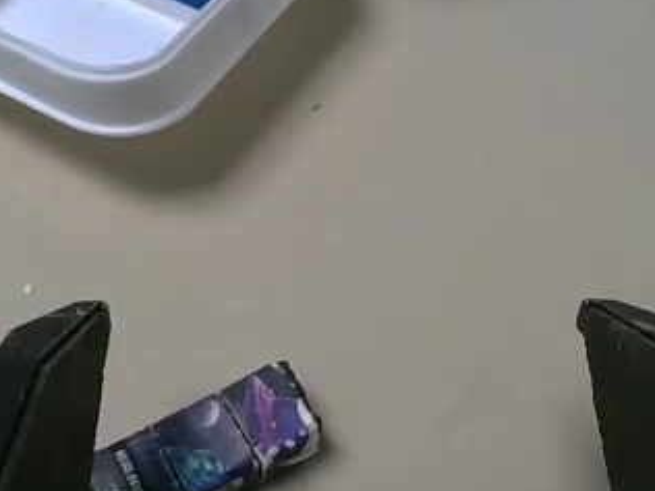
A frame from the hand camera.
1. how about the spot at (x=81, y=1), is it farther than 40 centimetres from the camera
No.
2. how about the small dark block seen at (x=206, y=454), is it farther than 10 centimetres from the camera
Yes.
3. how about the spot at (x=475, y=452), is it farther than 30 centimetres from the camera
No.
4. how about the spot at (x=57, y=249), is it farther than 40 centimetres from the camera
No.
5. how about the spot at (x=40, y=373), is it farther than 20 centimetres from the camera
No.
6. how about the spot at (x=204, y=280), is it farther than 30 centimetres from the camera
No.
